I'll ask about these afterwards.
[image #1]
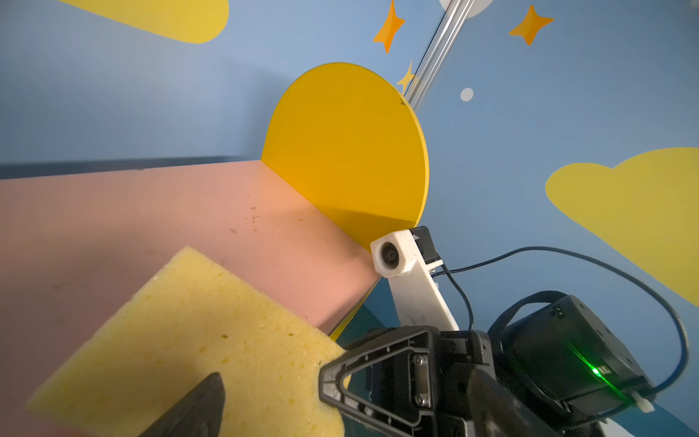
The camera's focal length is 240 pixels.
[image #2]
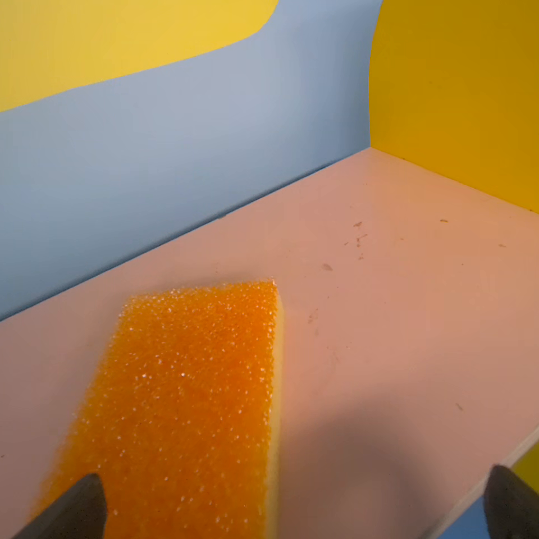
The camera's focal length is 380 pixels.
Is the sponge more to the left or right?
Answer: left
